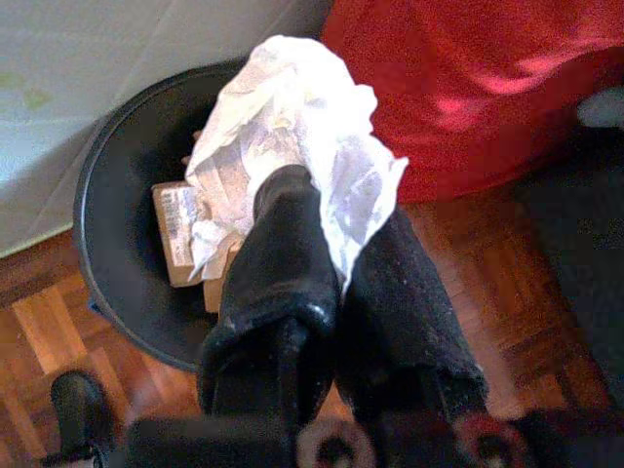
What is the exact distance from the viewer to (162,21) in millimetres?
268

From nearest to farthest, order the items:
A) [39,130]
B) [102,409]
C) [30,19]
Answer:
[30,19] → [39,130] → [102,409]

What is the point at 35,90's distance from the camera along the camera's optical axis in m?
0.27

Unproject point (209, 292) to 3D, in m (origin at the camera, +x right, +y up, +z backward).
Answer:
(-0.123, -0.074, -0.466)

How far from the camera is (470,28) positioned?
21.3 cm

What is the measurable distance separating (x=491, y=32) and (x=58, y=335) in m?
0.69

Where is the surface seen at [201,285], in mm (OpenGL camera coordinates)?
(-139, -69, -490)

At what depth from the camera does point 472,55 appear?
228 millimetres

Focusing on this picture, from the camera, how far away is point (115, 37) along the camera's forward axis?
0.26 metres

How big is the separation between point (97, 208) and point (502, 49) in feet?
1.13

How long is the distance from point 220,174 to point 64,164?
359mm

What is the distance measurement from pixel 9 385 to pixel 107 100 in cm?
54.3

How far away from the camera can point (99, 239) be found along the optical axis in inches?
14.29

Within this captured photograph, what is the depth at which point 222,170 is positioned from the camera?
0.12 metres

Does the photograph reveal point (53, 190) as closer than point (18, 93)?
No

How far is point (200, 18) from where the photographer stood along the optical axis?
0.28m

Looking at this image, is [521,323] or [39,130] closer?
[39,130]

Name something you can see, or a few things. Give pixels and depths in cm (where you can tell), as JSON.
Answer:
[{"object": "crumpled white paper", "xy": [293, 128]}, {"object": "round black bin", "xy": [108, 253], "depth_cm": 37.3}]
